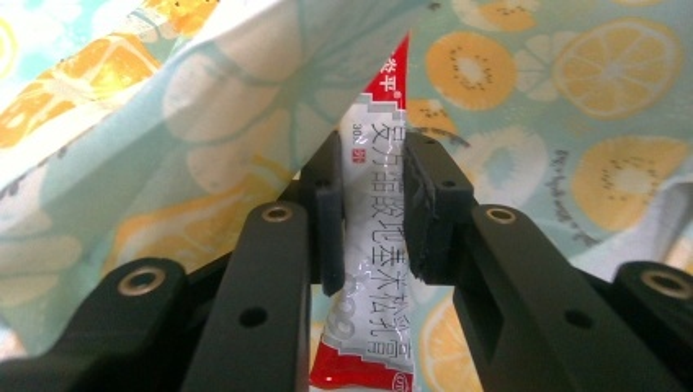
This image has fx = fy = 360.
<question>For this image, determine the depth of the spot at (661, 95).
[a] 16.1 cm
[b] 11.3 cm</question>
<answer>[a]</answer>
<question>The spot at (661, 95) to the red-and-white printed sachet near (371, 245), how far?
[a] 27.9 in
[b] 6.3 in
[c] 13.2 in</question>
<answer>[b]</answer>
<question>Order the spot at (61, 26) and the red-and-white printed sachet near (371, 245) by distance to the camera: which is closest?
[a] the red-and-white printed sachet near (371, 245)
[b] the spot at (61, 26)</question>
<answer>[a]</answer>
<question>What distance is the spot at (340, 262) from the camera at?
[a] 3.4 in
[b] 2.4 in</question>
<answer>[a]</answer>
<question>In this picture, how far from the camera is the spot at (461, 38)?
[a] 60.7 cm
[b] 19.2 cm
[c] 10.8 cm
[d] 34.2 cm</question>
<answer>[b]</answer>
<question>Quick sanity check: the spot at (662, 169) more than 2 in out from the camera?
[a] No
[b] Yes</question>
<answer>[b]</answer>
